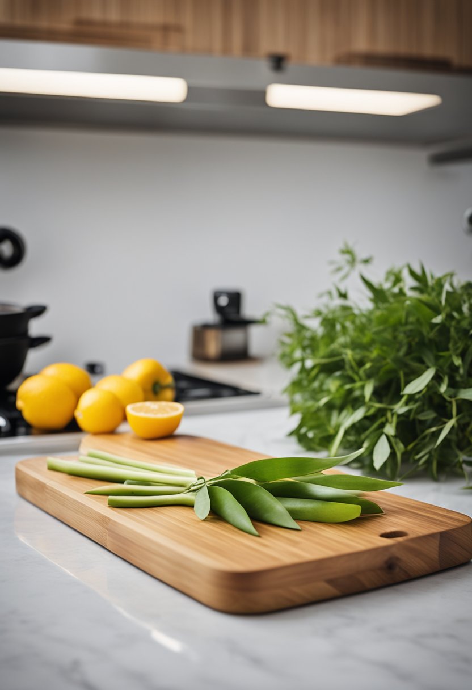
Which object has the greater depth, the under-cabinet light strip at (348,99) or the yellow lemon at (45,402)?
That would be the under-cabinet light strip.

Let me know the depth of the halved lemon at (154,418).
1.30 meters or so.

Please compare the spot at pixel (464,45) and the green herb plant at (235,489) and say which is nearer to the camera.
It looks like the green herb plant at (235,489) is nearer.

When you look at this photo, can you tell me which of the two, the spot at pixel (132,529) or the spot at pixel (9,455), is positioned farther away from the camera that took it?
The spot at pixel (9,455), I'd say.

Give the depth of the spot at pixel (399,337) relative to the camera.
Looks like 1.23 meters.

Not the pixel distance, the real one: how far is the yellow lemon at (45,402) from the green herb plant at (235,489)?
The distance is about 0.42 meters.

